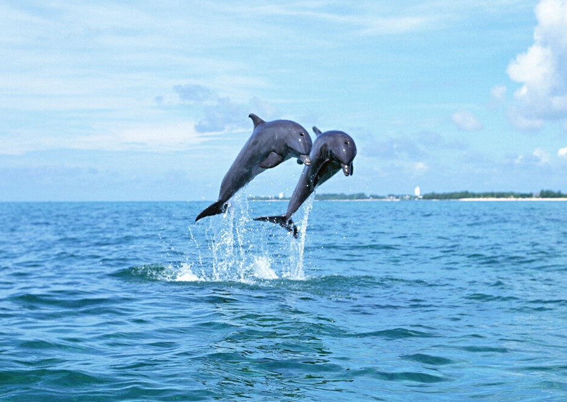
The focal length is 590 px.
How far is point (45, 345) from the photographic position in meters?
9.78

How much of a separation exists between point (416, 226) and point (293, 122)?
4269 centimetres

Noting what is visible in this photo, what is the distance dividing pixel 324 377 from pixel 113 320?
5330 millimetres

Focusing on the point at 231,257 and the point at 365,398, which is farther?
the point at 231,257

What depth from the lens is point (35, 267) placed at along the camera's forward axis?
20922mm

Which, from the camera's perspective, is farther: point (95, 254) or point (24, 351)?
point (95, 254)

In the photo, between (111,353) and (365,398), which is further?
(111,353)

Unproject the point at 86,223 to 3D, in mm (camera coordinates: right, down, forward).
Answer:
(-19011, 2202, 57279)

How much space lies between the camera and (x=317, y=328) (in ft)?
36.0

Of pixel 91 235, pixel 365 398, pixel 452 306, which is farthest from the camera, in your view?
pixel 91 235

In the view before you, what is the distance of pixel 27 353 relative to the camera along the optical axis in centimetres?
928

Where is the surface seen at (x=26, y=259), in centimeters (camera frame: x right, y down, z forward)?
(-1018, 231, 2360)

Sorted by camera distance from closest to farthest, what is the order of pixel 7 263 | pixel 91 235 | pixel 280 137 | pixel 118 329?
pixel 280 137 → pixel 118 329 → pixel 7 263 → pixel 91 235

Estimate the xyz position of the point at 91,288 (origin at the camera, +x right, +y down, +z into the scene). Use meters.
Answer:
(-5.13, 2.33, 15.93)

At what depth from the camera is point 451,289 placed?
15.9m

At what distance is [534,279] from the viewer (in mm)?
17771

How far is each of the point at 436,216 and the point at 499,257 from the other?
52.7m

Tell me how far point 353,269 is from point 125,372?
40.5 ft

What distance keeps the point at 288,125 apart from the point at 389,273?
10861 mm

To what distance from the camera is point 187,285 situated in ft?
53.4

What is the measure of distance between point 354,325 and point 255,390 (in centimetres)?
392

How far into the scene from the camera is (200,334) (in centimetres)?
1064

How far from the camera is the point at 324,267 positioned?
20.5 meters
